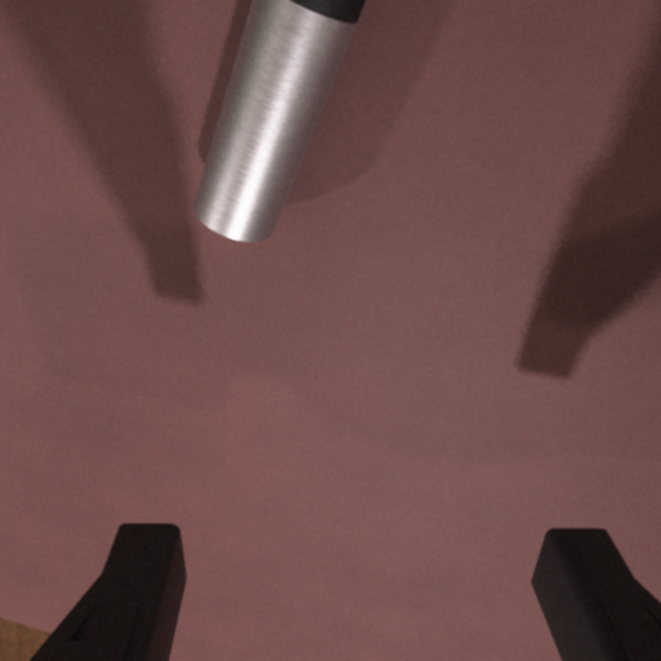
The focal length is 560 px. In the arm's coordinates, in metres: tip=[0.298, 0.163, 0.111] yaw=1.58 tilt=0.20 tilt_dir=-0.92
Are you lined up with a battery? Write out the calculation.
Battery: pixel (271, 112)
Where the gripper would land: (374, 412)
Error right in the image: about -0.019 m
Error up in the image: about 0.069 m
Image right, in the arm's axes = (cos(yaw), sin(yaw)) = (cos(1.58), sin(1.58)) = (-0.009, 1.000)
Image up, in the arm's axes = (-sin(yaw), cos(yaw)) = (-1.000, -0.009)
Move = error right * image right + error up * image up = -0.019 * (-0.009, 1.000) + 0.069 * (-1.000, -0.009) = (-0.069, -0.020) m
New position = tip + move = (0.298, 0.163) + (-0.069, -0.020) = (0.229, 0.143) m
Length of the move = sqrt((-0.069)^2 + (-0.020)^2) = 0.072 m
Lined up (within 0.02 m)? 0.072 >= 0.02, so no
